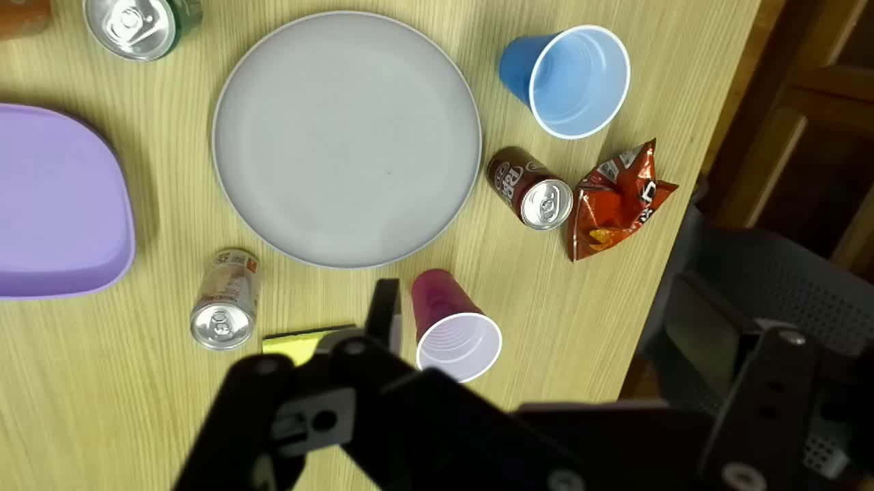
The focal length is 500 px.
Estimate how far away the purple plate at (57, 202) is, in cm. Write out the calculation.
True size ≈ 17.4 cm
Edge pixels: (67, 116), (67, 296)
Size in pixels = 296 - 116 = 180 px
Depth = focal length * true size / size in pixels = 500 * 17.4 / 180 = 48.3 cm
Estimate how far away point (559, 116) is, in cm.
48.5
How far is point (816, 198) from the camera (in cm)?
120.7
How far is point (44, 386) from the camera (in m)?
0.561
